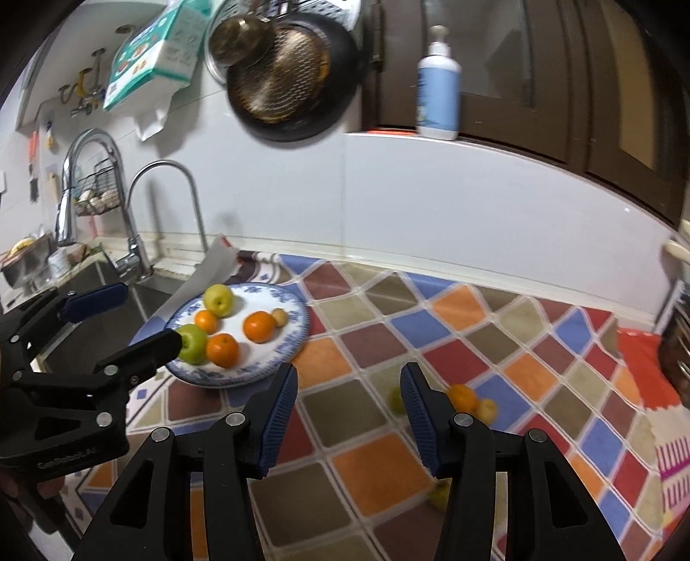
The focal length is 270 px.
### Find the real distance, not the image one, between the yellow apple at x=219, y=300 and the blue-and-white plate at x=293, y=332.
Approximately 12.1 cm.

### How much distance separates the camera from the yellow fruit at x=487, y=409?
Close to 21.6 cm.

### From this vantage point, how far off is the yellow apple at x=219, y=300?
The yellow apple at x=219, y=300 sits about 34.5 cm away.

